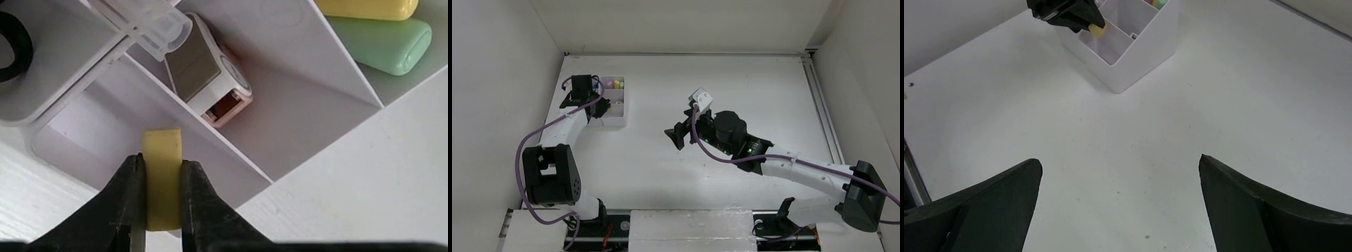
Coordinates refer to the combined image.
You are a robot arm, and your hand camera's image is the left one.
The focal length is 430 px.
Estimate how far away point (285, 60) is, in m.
0.19
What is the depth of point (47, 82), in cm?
15.1
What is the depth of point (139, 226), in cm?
10.4
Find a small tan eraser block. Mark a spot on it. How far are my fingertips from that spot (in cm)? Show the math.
Where the fingertips would meet: pixel (168, 167), depth ~ 14.9 cm
Small tan eraser block: pixel (160, 166), depth ~ 14.2 cm
Ahead = object depth - fingertip depth = 14.2 - 14.9 = -0.7 cm
Right of the fingertips ~ -0.2 cm
Down from the fingertips ~ -0.1 cm
Straight-line distance = sqrt(ahead**2 + right**2 + down**2) = sqrt((-0.7)**2 + (-0.2)**2 + (-0.1)**2) = 0.7 cm
